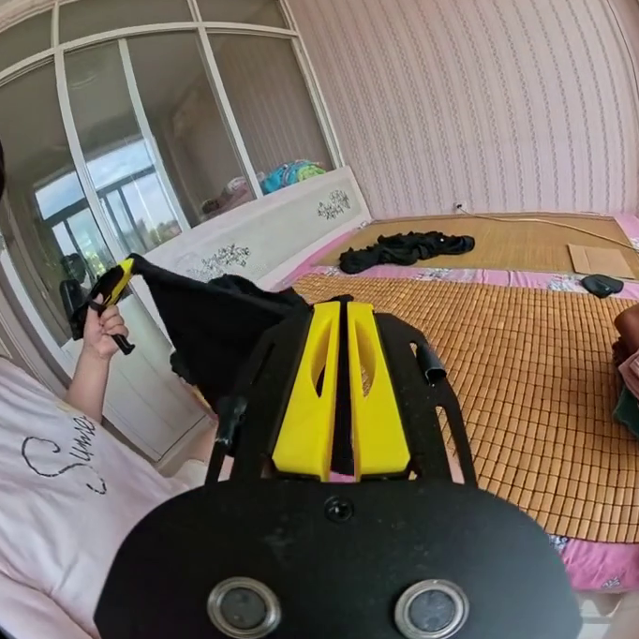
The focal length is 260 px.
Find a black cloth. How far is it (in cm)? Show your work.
Pixel: (409, 248)
Edges: (339, 259), (472, 238)
Size in pixels = sqrt((472 - 339)^2 + (259 - 238)^2) = 135 px
True size: about 85.5 cm
Distance from the camera = focal length * true size / size in pixels = 260 * 85.5 / 135 = 164.7 cm
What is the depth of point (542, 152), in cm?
139.8
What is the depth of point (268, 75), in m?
2.09
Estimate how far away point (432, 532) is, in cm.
3.9
